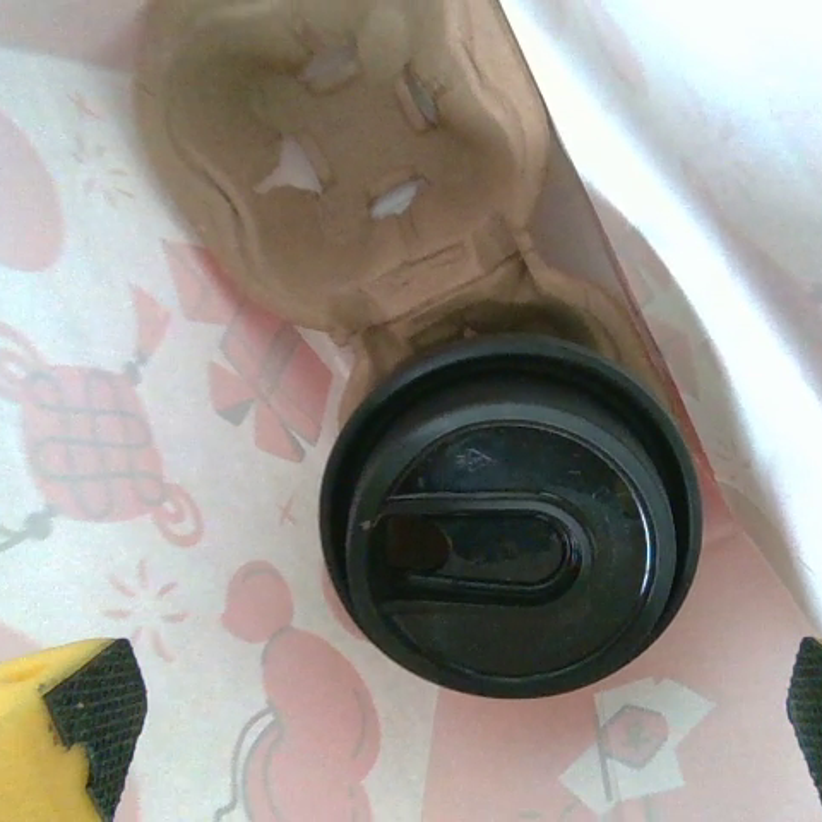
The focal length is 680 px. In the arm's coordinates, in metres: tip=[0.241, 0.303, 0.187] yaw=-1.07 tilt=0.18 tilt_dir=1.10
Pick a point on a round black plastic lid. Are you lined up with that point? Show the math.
Round black plastic lid: at (509, 514)
Where the gripper would land: (491, 519)
Error right in the image: about 0.004 m
Error up in the image: about 0.001 m
Image right, in the arm's axes = (cos(yaw), sin(yaw)) = (cos(-1.07), sin(-1.07)) = (0.480, -0.877)
Image up, in the arm's axes = (-sin(yaw), cos(yaw)) = (0.877, 0.480)
Move = error right * image right + error up * image up = 0.004 * (0.480, -0.877) + 0.001 * (0.877, 0.480) = (0.003, -0.003) m
Target = tip + move = (0.241, 0.303) + (0.003, -0.003) = (0.244, 0.300) m
Length of the move = sqrt(0.003^2 + (-0.003)^2) = 0.004 m
Lined up (within 0.02 m)? 0.004 < 0.02, so yes
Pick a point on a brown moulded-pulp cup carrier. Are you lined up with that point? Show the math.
Brown moulded-pulp cup carrier: at (336, 156)
Where the gripper would land: (491, 519)
Error right in the image: about -0.055 m
Error up in the image: about 0.078 m
Image right, in the arm's axes = (cos(yaw), sin(yaw)) = (cos(-1.07), sin(-1.07)) = (0.480, -0.877)
Image up, in the arm's axes = (-sin(yaw), cos(yaw)) = (0.877, 0.480)
Move = error right * image right + error up * image up = -0.055 * (0.480, -0.877) + 0.078 * (0.877, 0.480) = (0.042, 0.086) m
Target = tip + move = (0.241, 0.303) + (0.042, 0.086) = (0.283, 0.389) m
Length of the move = sqrt(0.042^2 + 0.086^2) = 0.096 m
Lined up (within 0.02 m)? 0.096 >= 0.02, so no
